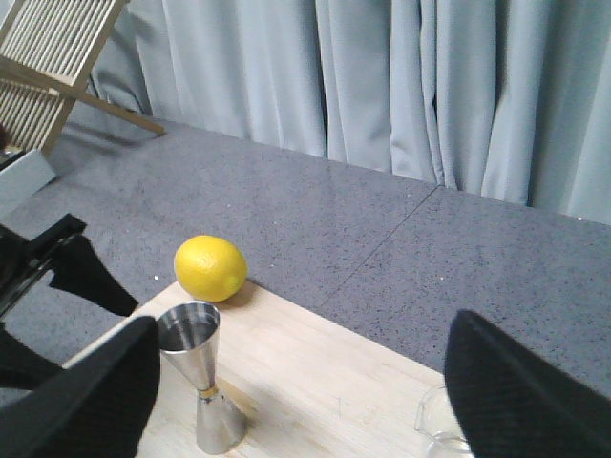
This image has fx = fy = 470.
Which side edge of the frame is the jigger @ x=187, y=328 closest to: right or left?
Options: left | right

left

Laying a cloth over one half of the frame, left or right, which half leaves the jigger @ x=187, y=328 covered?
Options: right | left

left

